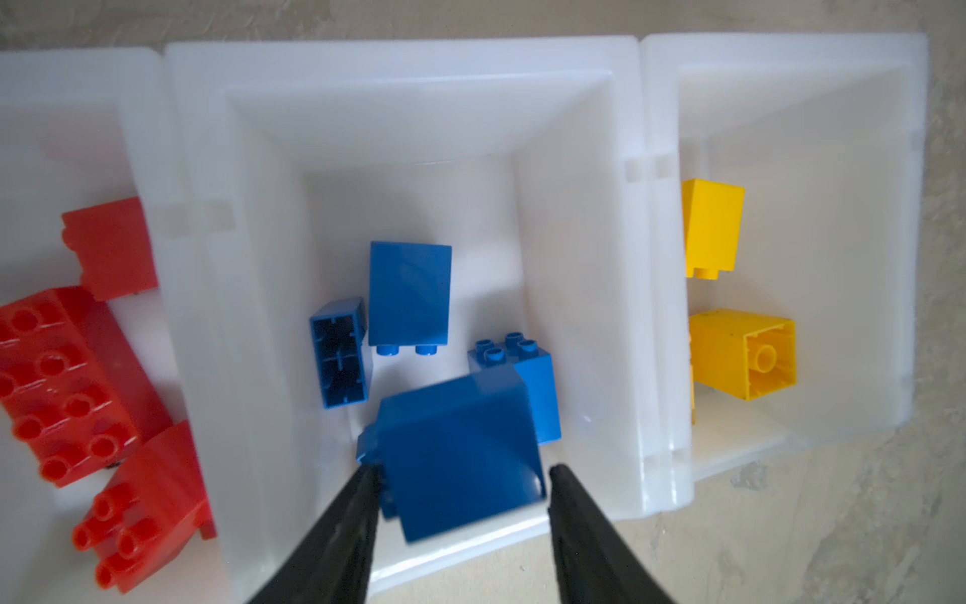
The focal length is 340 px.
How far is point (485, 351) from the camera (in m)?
0.163
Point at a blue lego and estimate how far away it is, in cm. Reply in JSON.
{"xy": [410, 269], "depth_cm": 13.3}
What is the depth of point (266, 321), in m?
0.084
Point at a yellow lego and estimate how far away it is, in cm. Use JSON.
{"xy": [742, 345], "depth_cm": 16.1}
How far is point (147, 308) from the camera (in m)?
0.143
